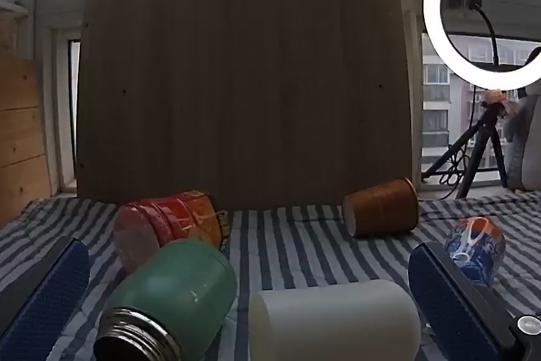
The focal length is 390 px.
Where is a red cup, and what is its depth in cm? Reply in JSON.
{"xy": [167, 226], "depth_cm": 34.9}
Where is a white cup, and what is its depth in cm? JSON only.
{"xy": [333, 339], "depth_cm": 18.4}
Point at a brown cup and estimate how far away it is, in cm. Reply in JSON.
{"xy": [381, 207], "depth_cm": 45.2}
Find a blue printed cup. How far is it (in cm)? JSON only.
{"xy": [475, 251], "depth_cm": 27.0}
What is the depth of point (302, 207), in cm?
56.1
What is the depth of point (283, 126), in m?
0.601
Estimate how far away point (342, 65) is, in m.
0.600
